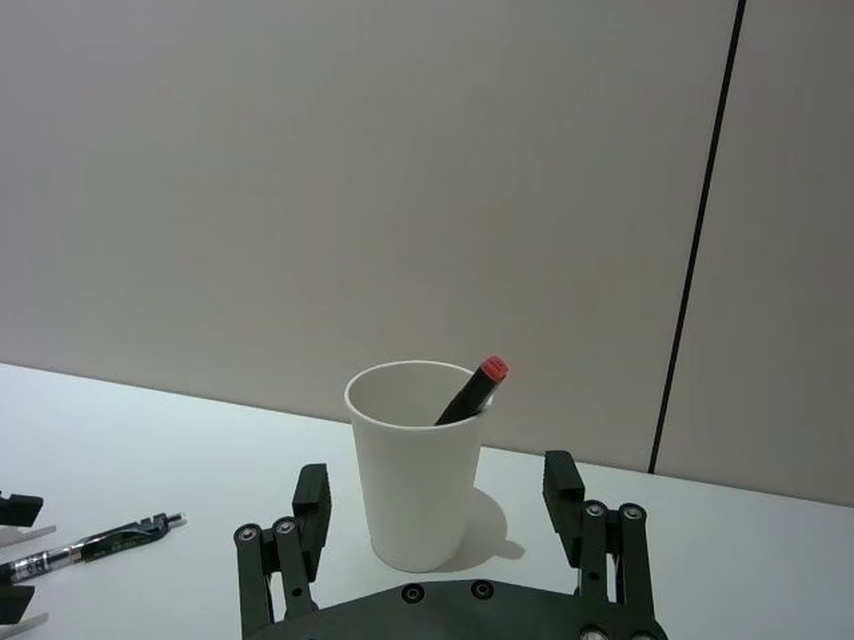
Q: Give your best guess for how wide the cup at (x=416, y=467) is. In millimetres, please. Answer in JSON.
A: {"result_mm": 66}
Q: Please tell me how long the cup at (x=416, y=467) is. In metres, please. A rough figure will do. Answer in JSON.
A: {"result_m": 0.13}
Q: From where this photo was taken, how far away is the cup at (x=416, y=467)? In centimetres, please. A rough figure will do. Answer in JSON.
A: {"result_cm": 28}
